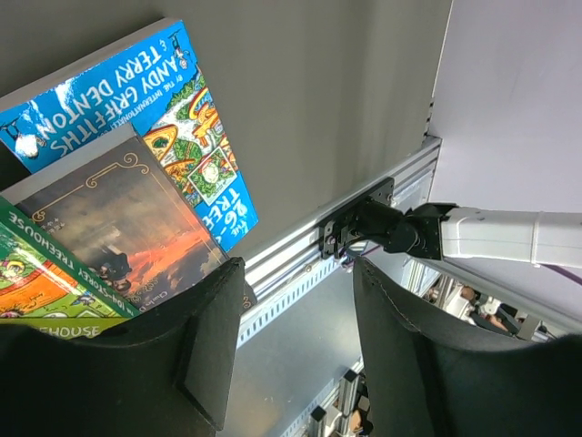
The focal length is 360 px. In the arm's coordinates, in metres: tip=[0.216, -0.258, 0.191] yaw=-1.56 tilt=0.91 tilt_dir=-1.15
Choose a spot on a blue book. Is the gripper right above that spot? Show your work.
Blue book: at (144, 81)
Going straight down, the gripper lands at: (149, 184)
Error right in the picture ~ 0.028 m
Error up in the picture ~ 0.053 m
Picture right, in the arm's axes = (cos(yaw), sin(yaw)) = (cos(-1.56), sin(-1.56)) = (0.011, -1.000)
Picture up, in the arm's axes = (-sin(yaw), cos(yaw)) = (1.000, 0.011)
Move = error right * picture right + error up * picture up = 0.028 * (0.011, -1.000) + 0.053 * (1.000, 0.011) = (0.053, -0.027) m
Target = tip + move = (0.216, -0.258) + (0.053, -0.027) = (0.269, -0.285) m
Distance to move = sqrt(0.053**2 + (-0.027)**2) = 0.059 m
Lined up (within 0.02 m)? 0.059 >= 0.02, so no
